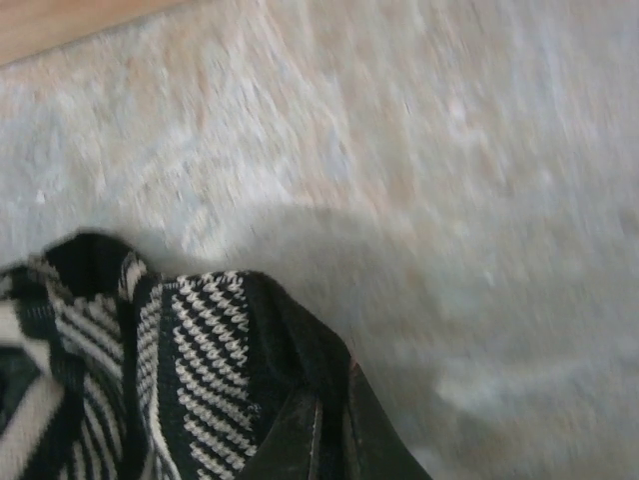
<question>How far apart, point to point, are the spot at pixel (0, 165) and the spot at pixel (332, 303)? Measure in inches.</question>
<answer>10.3 inches</answer>
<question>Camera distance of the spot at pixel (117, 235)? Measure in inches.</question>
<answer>6.8 inches</answer>
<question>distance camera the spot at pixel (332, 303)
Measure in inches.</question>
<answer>4.3 inches</answer>
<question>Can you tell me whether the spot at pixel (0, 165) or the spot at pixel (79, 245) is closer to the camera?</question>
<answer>the spot at pixel (79, 245)</answer>
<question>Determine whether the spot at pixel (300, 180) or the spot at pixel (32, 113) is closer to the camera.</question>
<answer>the spot at pixel (300, 180)</answer>
